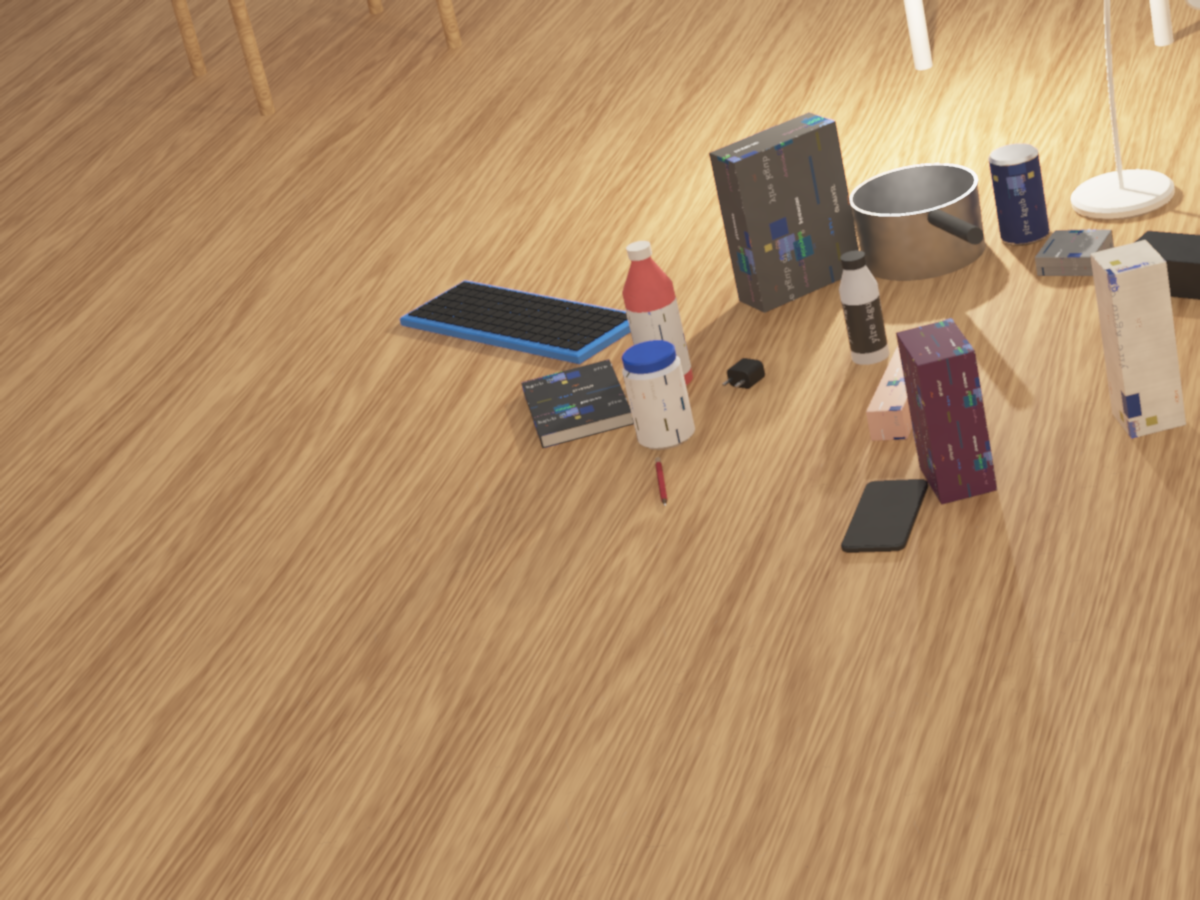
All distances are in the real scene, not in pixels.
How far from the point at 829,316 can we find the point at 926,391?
58.0cm

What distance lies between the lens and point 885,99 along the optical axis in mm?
4006

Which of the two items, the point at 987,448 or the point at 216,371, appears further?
the point at 216,371

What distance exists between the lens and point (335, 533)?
10.074 ft

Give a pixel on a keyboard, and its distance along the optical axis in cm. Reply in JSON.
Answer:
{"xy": [520, 321], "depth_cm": 348.3}

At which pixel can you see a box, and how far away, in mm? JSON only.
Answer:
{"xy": [947, 411], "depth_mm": 2772}

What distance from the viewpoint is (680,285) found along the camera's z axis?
352.0 cm

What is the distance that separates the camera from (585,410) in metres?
3.187

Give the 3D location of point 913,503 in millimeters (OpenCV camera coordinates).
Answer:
(344, 59, 2819)

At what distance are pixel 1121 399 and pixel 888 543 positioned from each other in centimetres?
33.2

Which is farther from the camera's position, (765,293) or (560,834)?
(765,293)

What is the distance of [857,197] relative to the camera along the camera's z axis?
3.441 metres

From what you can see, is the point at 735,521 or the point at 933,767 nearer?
the point at 933,767

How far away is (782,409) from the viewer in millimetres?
3113

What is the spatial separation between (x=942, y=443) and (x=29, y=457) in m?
1.330

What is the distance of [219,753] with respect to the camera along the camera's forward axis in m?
2.674

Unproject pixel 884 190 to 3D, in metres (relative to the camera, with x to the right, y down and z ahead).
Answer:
(0.385, -0.351, 3.476)

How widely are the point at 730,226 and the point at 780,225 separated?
66 mm

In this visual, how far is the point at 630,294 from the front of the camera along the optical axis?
317.7 centimetres
